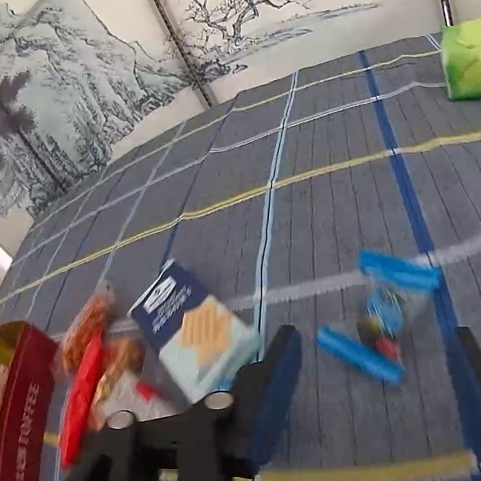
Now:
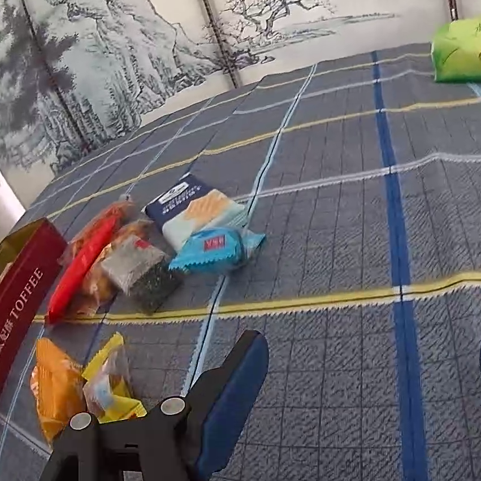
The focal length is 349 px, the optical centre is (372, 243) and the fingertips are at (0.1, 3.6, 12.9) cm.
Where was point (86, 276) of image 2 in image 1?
[88, 417]
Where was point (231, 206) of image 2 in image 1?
[236, 330]
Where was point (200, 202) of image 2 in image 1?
[196, 318]
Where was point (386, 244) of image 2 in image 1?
[451, 391]
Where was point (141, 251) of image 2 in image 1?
[145, 405]
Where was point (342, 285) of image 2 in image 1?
[406, 455]
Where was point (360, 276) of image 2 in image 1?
[427, 441]
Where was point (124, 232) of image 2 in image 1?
[116, 350]
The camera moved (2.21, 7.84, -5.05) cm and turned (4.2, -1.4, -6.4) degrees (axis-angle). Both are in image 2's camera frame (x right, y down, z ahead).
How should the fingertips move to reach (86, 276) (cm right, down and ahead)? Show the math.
In image 1: (88, 417)
Lens distortion: too large to triangulate
Depth by eye ~ 19.6 cm
Right of the camera ~ -21.6 cm
Down from the camera ~ 2.5 cm
From the fingertips = (right, down, depth) - fingertips = (-21.6, 2.5, 19.6) - (0.1, 3.6, 12.9) = (-21.7, -1.1, 6.7) cm
Would closing now pinch that exact spot? no
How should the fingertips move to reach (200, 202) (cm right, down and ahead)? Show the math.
In image 1: (196, 318)
Lens distortion: too large to triangulate
Depth by eye ~ 24.1 cm
Right of the camera ~ -13.1 cm
Down from the camera ~ -3.1 cm
From the fingertips = (right, down, depth) - fingertips = (-13.1, -3.1, 24.1) - (0.1, 3.6, 12.9) = (-13.2, -6.7, 11.2) cm
Would closing now pinch that exact spot? no
